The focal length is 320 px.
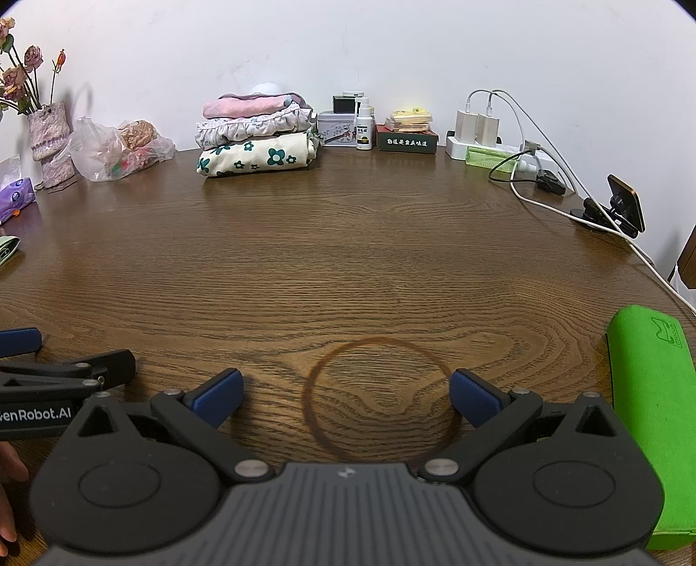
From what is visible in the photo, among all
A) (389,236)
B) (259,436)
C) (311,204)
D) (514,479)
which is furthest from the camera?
(311,204)

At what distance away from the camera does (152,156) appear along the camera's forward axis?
20.69 inches

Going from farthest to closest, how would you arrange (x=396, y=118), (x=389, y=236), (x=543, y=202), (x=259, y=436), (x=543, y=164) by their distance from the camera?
(x=396, y=118)
(x=543, y=164)
(x=543, y=202)
(x=389, y=236)
(x=259, y=436)

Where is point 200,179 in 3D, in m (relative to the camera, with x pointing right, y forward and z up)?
(-0.219, 0.422, 0.171)

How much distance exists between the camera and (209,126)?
37.7 centimetres

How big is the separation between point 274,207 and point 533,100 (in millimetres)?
582

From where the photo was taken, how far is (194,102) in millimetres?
565

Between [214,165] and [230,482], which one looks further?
[214,165]

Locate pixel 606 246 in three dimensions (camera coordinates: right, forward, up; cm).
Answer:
(29.6, 28.4, 5.7)

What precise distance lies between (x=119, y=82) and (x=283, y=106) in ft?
1.880

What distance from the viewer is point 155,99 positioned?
55.3cm

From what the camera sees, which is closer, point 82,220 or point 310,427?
point 310,427

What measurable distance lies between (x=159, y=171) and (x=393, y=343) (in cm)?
55.1

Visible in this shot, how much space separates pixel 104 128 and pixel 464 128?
68.8 cm

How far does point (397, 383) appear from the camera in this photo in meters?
0.157

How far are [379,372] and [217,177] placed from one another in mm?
394

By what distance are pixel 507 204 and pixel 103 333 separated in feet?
1.396

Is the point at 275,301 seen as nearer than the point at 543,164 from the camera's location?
Yes

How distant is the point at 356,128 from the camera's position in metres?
0.517

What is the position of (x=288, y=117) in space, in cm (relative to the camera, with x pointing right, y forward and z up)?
(-8.1, 37.9, 23.5)

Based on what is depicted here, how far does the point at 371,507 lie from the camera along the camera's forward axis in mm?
43

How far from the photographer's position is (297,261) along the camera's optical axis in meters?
0.243

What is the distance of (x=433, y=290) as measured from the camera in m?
0.216
